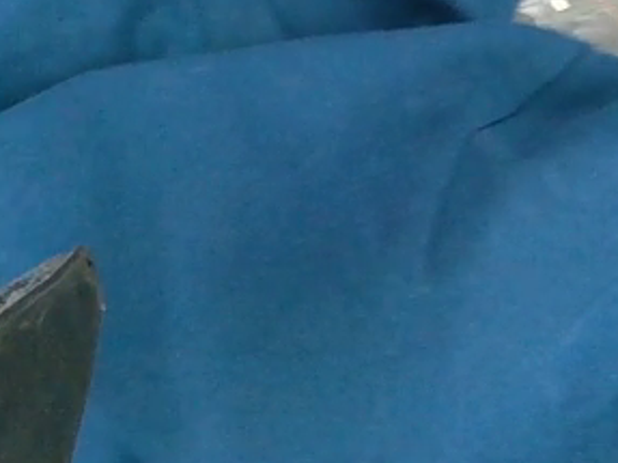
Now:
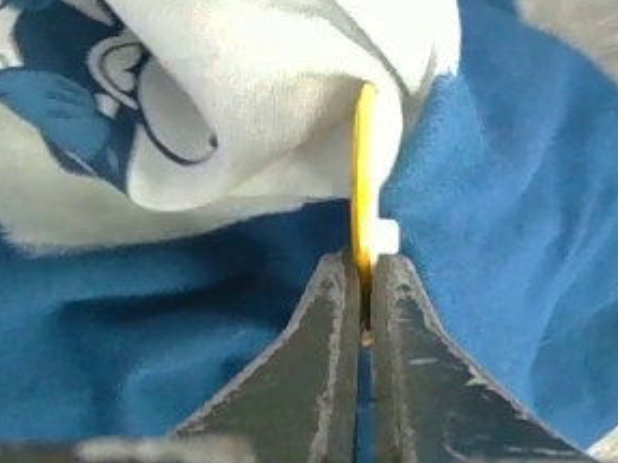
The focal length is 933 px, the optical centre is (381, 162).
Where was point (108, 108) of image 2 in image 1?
hidden
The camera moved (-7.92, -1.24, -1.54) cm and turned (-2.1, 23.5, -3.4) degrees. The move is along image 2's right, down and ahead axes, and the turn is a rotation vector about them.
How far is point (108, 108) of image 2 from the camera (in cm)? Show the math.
Same point in image 1: hidden, so can't triangulate
Estimated depth ≈ 18.0 cm
